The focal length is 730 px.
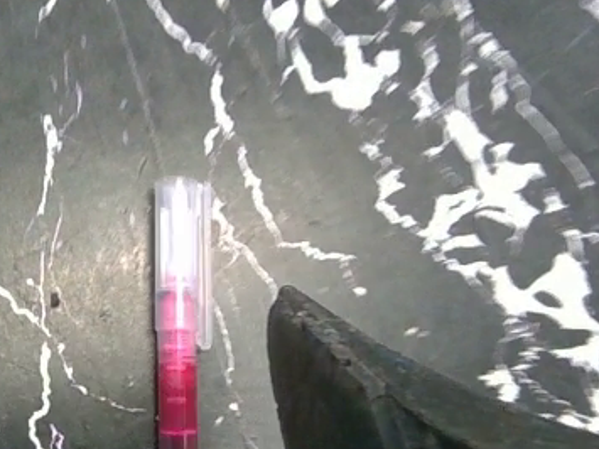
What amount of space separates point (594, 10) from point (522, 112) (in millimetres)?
47

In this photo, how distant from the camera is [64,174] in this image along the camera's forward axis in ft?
0.62

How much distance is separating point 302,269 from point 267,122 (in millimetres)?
43

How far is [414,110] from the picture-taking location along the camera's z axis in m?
0.23

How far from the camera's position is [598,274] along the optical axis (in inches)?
9.36

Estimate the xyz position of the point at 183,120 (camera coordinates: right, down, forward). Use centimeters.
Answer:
(-3.3, -2.9, 20.4)

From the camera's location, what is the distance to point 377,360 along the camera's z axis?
108 mm

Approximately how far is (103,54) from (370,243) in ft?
0.30

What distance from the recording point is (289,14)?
22.3cm

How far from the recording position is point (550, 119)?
24.4 cm

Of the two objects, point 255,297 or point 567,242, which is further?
point 567,242

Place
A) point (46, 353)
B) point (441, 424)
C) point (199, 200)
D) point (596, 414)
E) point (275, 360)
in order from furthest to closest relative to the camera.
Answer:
point (596, 414) > point (199, 200) > point (46, 353) > point (275, 360) > point (441, 424)

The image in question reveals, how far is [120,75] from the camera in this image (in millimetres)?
201

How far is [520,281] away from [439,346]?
0.03 metres

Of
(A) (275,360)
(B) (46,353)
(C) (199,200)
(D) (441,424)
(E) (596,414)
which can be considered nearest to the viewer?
(D) (441,424)

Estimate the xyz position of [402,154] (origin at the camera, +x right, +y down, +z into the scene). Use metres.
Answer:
(0.028, -0.020, 0.225)

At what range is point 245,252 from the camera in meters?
0.20

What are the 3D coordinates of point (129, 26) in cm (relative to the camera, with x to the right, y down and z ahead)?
(-4.9, -5.7, 20.5)

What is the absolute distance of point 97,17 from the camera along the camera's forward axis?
20.2 cm

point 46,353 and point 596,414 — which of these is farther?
point 596,414

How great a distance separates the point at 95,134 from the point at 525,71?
0.14 m

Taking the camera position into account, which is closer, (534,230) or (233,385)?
(233,385)

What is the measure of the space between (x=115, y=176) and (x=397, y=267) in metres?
0.08
